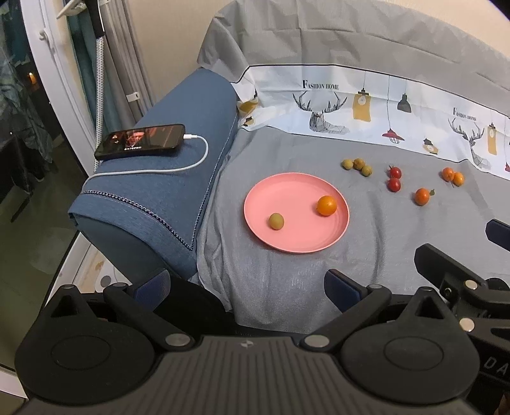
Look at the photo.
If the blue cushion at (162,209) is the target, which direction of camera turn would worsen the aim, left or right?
right
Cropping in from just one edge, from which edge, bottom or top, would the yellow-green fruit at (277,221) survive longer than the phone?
top
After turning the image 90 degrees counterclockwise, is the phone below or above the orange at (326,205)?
below
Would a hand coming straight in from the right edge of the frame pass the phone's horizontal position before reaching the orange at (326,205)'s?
no
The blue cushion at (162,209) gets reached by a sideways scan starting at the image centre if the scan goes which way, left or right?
left
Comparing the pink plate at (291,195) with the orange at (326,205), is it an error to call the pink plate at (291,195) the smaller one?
yes
